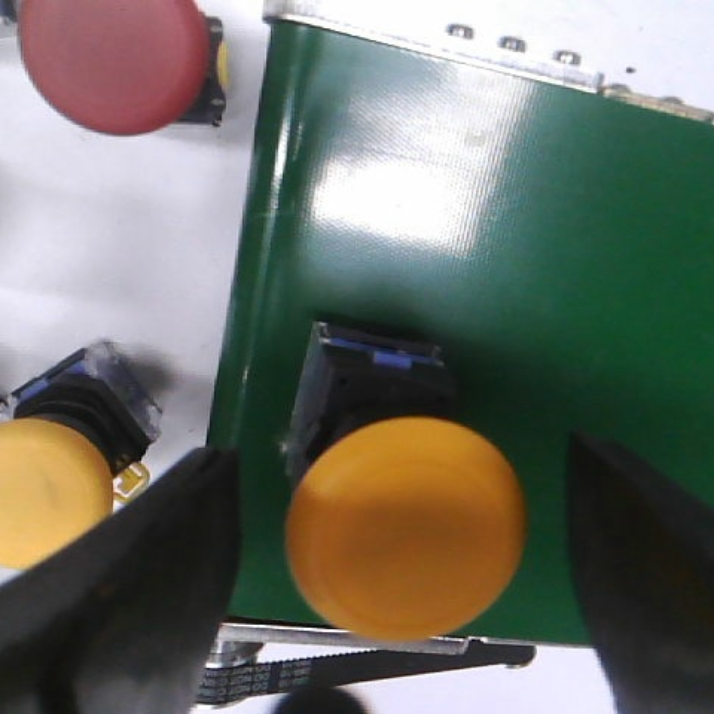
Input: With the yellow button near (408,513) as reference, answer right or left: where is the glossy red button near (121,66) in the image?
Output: left
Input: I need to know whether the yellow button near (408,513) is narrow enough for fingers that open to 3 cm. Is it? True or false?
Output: false
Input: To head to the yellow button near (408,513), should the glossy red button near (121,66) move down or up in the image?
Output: down
